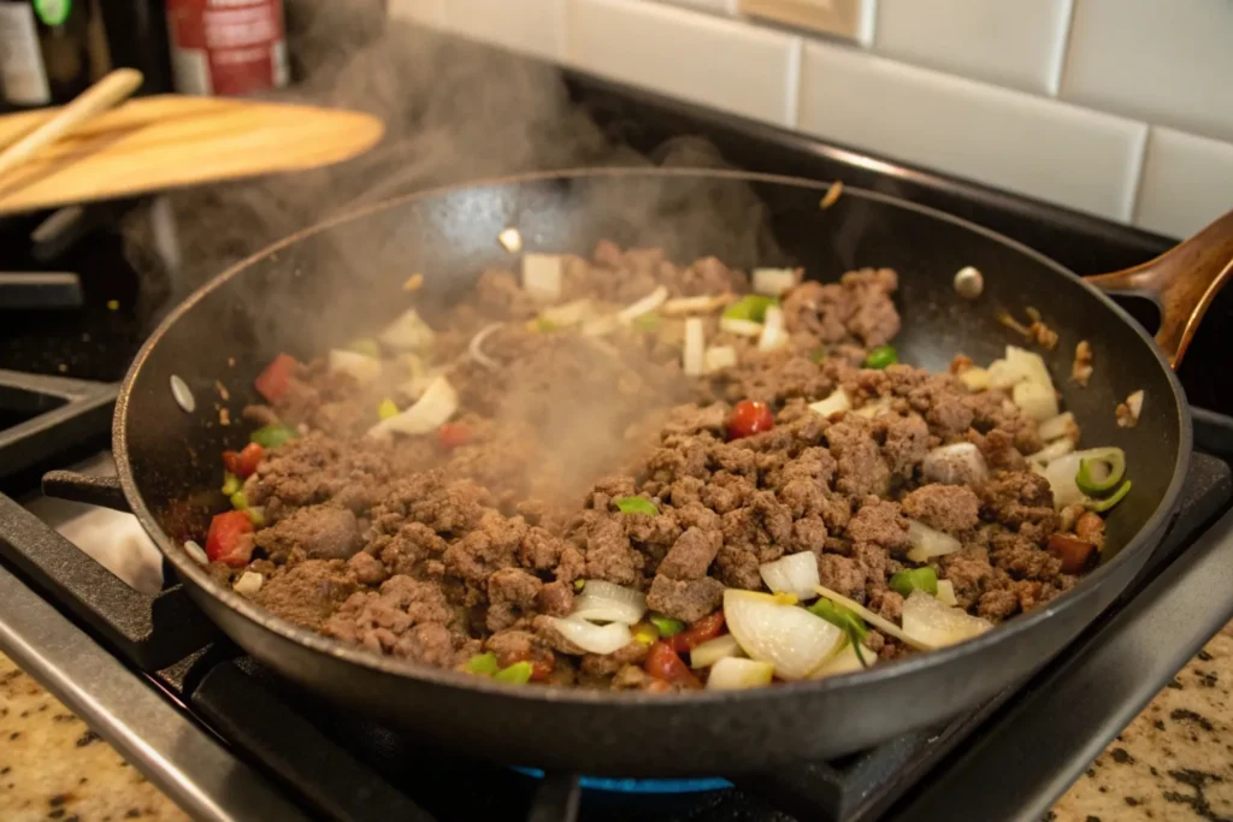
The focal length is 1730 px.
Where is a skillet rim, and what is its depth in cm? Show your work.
Position in the image: (637, 699)
Opposite edges: (119, 477), (1185, 477)
Apparent size = 1185 - 119 = 1066 px
True size: about 27.6 cm
Distance from the camera = focal length * true size / apparent size = 1730 * 27.6 / 1066 = 44.8 cm
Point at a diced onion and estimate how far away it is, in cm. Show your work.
Position in the image: (779, 632)
Opposite edges: (724, 604), (829, 657)
Apparent size = sqrt((829 - 724)^2 + (657 - 604)^2) = 118 px
True size: about 3.4 cm
Distance from the camera = focal length * true size / apparent size = 1730 * 3.4 / 118 = 49.8 cm
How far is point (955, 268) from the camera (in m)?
0.68
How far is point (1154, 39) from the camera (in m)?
0.61
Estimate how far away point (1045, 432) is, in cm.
62.5
